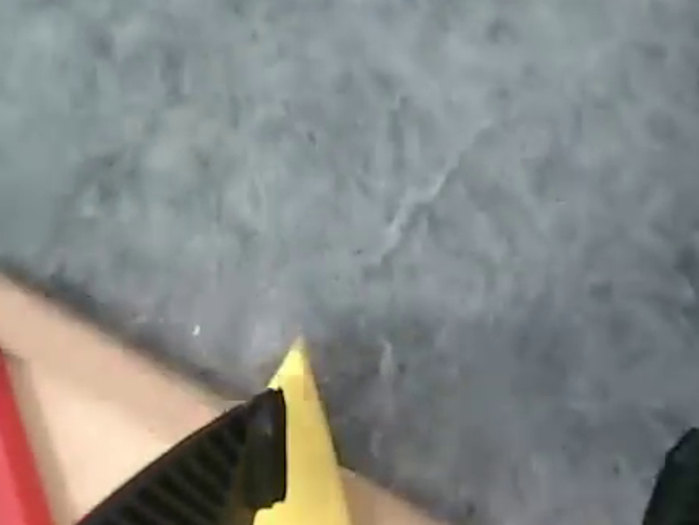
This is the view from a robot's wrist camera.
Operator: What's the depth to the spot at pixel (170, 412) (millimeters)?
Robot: 144 millimeters.
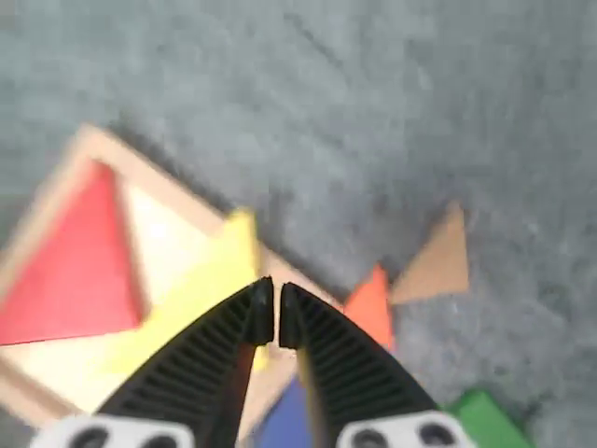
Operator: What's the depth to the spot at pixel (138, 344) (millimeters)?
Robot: 180 millimeters.
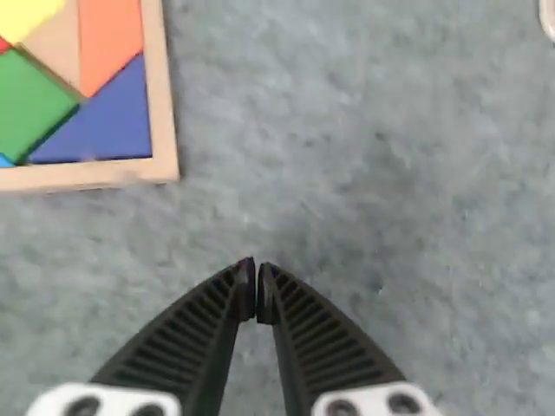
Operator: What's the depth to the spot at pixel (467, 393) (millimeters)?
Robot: 182 millimeters.
